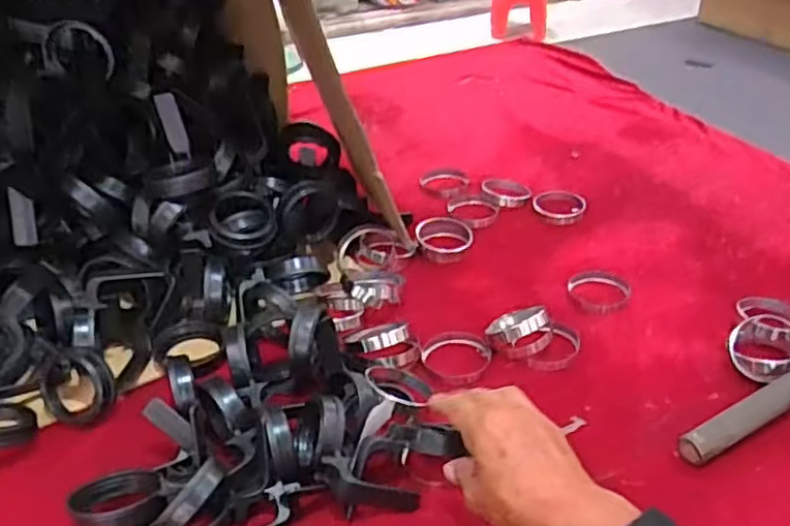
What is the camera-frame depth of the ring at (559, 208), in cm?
92.5
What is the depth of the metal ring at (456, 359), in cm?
70.3
